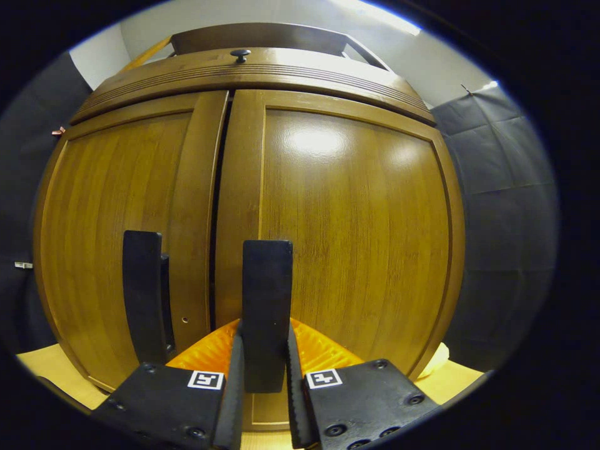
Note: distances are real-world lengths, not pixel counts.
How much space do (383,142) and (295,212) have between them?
0.132 m

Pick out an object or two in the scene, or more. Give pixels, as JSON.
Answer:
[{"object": "pale wooden floor", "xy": [47, 369]}, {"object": "small dark round knob", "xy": [240, 55]}]

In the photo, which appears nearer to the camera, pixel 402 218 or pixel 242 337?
pixel 242 337

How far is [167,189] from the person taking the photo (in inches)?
5.45

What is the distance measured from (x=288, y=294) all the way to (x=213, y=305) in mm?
75

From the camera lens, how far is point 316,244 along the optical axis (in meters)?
0.156

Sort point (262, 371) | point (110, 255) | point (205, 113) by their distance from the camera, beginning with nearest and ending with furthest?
1. point (262, 371)
2. point (110, 255)
3. point (205, 113)

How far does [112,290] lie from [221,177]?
0.157 m

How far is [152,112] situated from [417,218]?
0.308 meters

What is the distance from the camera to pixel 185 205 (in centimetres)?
14.1

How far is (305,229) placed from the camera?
156 millimetres

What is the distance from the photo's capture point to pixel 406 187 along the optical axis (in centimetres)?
18.1

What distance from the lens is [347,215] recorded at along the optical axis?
164 mm

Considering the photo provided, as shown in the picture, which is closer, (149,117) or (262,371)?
(262,371)

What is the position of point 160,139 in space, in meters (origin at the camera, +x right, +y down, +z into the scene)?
(-0.128, -0.096, 0.141)

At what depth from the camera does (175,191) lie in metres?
0.140

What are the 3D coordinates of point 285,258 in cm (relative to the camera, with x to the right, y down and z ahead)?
(-0.7, 2.1, 10.8)

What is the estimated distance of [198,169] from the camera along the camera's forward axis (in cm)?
14.7
